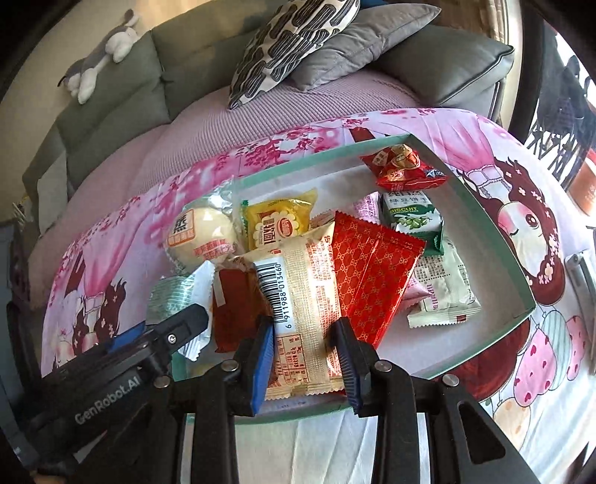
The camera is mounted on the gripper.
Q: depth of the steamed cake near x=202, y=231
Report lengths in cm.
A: 15.5
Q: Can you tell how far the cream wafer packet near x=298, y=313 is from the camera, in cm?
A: 11.3
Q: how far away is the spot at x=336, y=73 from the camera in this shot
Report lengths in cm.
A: 35.6
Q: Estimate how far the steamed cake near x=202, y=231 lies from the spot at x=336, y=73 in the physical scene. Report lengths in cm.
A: 45.0
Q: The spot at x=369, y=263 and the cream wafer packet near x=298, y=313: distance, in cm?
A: 5.1
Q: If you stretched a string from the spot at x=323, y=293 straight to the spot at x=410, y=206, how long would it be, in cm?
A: 10.4
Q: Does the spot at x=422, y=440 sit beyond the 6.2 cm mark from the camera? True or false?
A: True
